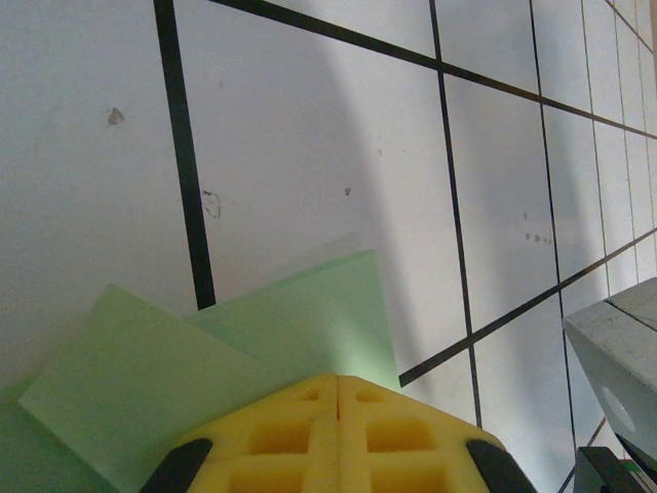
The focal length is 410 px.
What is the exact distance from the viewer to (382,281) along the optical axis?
11.7 cm

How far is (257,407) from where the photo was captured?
0.075 meters

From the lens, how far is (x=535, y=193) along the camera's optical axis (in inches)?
7.87

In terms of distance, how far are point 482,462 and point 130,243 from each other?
0.067 metres

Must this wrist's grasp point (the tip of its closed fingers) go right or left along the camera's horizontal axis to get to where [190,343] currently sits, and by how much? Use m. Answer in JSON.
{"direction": "left", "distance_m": 0.025}

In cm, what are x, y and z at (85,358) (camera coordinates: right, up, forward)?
(-3.7, -1.7, 6.2)

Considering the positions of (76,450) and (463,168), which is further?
(463,168)

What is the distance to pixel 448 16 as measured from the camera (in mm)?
150

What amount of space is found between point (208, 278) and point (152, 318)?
15 millimetres

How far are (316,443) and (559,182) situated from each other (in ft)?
0.722

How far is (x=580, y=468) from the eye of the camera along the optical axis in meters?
0.125

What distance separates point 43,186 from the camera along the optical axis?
2.46 inches

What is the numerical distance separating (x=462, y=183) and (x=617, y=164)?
9.99 inches

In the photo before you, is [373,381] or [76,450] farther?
[373,381]

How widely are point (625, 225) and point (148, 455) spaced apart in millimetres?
386

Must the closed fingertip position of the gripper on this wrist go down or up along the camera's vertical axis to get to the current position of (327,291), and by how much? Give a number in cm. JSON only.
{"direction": "up", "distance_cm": 2.4}

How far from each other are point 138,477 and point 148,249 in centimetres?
3.8

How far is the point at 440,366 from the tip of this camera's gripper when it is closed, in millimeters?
56

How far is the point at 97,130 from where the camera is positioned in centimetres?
6.8

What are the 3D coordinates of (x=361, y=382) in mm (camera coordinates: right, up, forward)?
(7, -28, 86)

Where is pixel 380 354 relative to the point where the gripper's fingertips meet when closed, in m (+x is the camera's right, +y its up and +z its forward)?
(0.013, 0.006, 0.013)

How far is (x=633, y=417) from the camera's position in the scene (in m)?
0.082

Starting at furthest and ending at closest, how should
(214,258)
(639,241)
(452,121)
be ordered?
1. (639,241)
2. (452,121)
3. (214,258)

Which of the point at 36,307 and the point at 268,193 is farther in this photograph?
the point at 268,193

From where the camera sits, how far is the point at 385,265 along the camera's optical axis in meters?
0.118

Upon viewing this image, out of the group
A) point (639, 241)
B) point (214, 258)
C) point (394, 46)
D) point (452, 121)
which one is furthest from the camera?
point (639, 241)

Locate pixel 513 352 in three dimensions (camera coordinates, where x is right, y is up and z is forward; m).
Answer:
(0.081, -0.045, 0.175)
